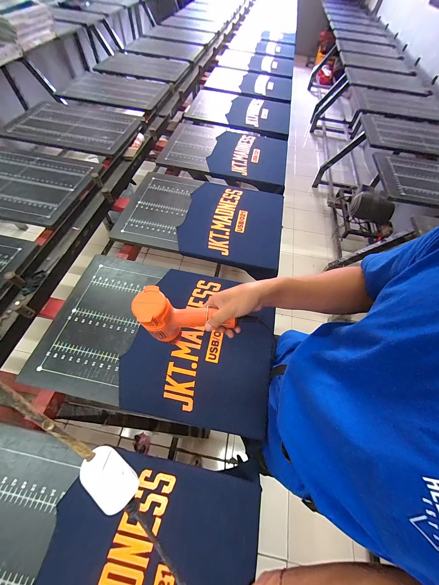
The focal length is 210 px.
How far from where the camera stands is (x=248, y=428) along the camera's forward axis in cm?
49.3

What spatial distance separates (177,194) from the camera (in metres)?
0.899

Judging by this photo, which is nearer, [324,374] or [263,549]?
[324,374]

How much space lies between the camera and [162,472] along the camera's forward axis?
443mm

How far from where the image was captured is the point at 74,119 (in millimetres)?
1225

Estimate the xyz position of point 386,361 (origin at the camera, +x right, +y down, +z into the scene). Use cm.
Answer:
(18.1, 7.5, 23.2)

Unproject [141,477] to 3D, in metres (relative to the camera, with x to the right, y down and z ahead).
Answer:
(-0.159, 0.379, 0.440)

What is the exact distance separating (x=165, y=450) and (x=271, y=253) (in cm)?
116.2

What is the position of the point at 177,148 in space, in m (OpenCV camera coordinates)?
(-0.210, -0.732, 1.088)

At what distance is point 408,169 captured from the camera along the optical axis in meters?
1.144

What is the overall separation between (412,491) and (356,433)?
58mm

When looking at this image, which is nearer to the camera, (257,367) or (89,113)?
(257,367)

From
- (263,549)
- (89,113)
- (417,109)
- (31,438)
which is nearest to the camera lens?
(31,438)

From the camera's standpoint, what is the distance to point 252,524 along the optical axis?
0.425 m

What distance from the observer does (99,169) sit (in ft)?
3.311

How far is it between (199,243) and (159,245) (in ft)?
0.450

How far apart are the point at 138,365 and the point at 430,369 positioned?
1.769ft

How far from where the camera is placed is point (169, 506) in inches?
16.49

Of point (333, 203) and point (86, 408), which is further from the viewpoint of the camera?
point (333, 203)

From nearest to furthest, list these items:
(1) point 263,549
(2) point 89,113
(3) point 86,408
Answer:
(3) point 86,408 < (1) point 263,549 < (2) point 89,113

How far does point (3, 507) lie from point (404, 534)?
0.633 m

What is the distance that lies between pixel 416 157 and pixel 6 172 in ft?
6.862

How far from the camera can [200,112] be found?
1.372 metres
